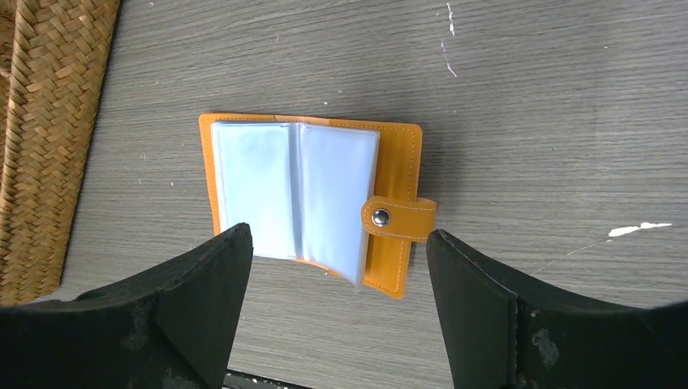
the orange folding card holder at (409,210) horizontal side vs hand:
right
